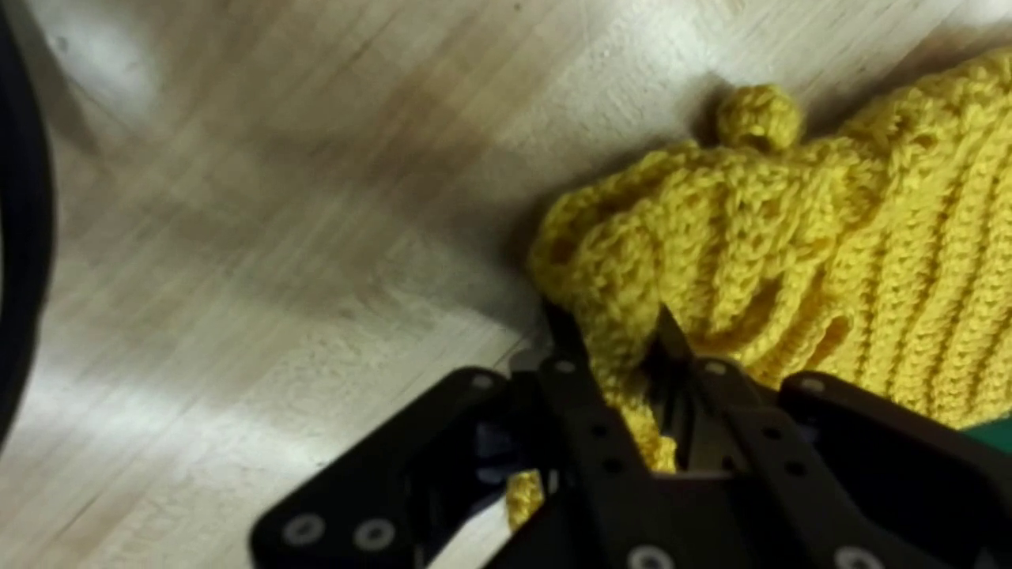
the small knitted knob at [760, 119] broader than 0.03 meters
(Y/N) N
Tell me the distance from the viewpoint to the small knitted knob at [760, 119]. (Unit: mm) 152 millimeters from the camera.
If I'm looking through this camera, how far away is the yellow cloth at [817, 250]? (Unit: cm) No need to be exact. It's 17 centimeters away.
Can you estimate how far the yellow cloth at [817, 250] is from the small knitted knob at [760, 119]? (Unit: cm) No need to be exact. Close to 5 centimeters.
